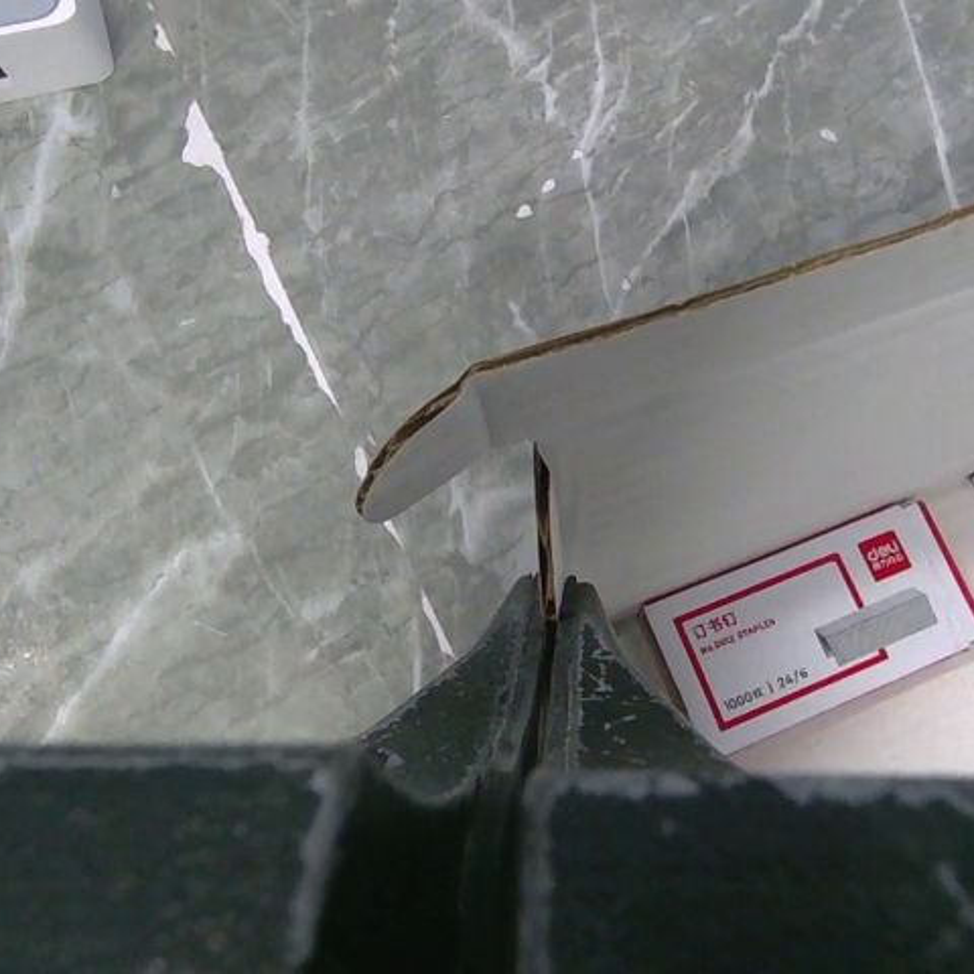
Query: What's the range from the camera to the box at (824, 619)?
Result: 20.1 cm
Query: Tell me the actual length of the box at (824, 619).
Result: 7.2 cm
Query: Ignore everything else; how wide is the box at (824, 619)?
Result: 3.7 cm
